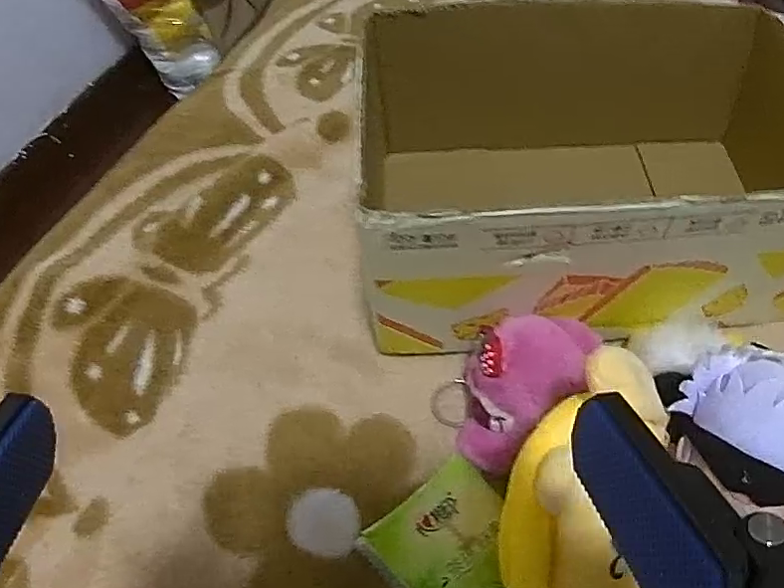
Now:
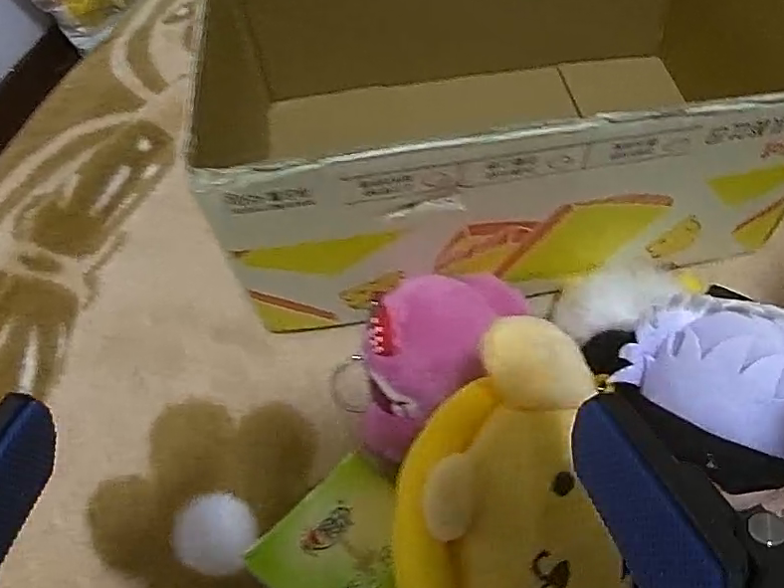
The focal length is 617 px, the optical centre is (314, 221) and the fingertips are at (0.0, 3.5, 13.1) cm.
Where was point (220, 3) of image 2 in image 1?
[367, 67]
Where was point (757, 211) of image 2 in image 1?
out of view
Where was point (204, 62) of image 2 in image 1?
[365, 117]
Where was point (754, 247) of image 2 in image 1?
out of view
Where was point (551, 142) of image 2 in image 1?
[643, 215]
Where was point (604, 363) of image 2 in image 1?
[665, 396]
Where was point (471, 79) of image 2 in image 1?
[561, 150]
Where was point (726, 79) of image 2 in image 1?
[777, 168]
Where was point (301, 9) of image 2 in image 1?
[428, 76]
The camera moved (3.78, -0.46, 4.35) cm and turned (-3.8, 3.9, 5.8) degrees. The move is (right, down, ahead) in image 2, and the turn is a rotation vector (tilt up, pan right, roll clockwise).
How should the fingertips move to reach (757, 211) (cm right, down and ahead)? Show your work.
In image 1: out of view, so can't triangulate
Depth by eye ≈ 21.5 cm
Right of the camera ≈ 19.1 cm
Down from the camera ≈ -0.5 cm
Offset = (right, down, depth) - fingertips = (19.1, -0.5, 21.5) - (0.0, 3.5, 13.1) = (19.1, -4.0, 8.4) cm
Between the fingers? no
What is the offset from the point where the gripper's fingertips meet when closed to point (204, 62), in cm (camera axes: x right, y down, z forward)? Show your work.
In image 1: (365, 117)
Lens distortion: small
Without the rotation = (365, 117) rotated by (3.8, -3.9, -5.8) degrees = (310, 72)
Shift in x = 310 - 204 = 106 px
Pixels from centre = 310 - 314 = -4 px
Depth = (focal length × move right - pixels from centre × move ahead) / shift = (617 × 3.78 - (-4) × 4.35) / 106 = (2332.26 - (-17.4)) / 106 = 2349.66 / 106 = 22.2 cm
Right of the camera ≈ -4.1 cm
Down from the camera ≈ -6.0 cm
Offset = (right, down, depth) - fingertips = (-4.1, -6.0, 22.2) - (0.0, 3.5, 13.1) = (-4.1, -9.5, 9.1) cm
Between the fingers? no
